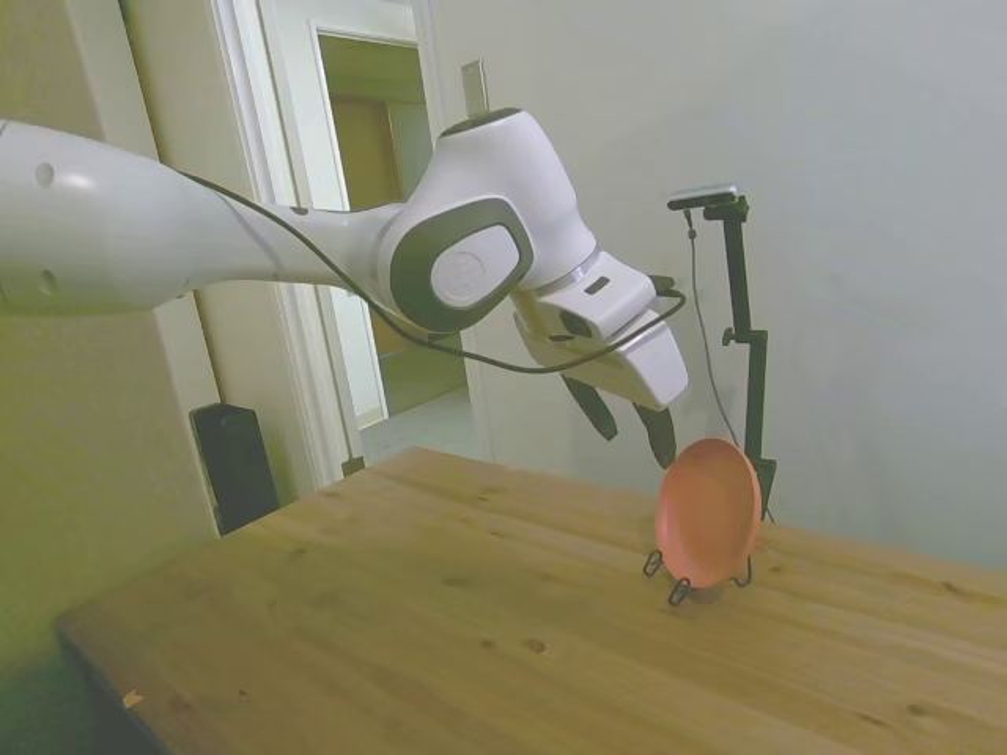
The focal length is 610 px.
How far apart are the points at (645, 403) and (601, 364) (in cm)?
5.1
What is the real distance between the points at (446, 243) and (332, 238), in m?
0.14
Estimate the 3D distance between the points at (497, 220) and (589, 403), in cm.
25.8
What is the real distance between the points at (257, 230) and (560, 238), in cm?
23.6
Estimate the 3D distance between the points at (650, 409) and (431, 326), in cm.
21.1
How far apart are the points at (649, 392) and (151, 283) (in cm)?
35.5
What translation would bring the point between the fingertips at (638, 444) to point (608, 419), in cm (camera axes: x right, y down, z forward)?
-2.6, -2.4, 2.6
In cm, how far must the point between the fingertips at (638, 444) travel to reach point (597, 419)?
4.9
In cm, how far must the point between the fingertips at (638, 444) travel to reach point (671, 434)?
5.9
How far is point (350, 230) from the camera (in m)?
0.52
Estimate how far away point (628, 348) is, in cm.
46.7
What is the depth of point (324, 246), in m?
0.51
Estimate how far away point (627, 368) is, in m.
0.50
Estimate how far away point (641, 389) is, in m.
0.50
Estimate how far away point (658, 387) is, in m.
0.48
